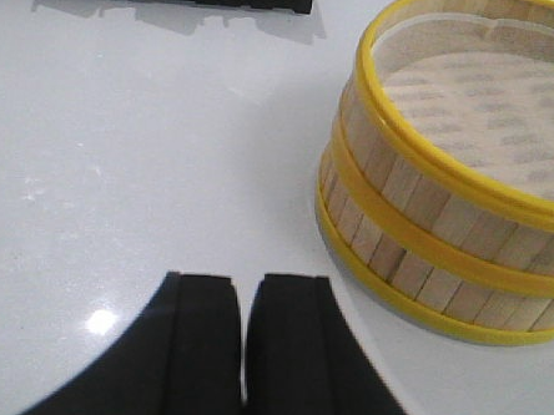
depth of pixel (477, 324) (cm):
39.0
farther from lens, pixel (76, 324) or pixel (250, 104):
pixel (250, 104)
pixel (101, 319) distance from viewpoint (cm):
36.6
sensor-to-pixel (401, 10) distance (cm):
40.4
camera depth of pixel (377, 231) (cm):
38.4
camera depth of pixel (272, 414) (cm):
7.9
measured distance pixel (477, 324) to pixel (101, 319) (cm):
23.0
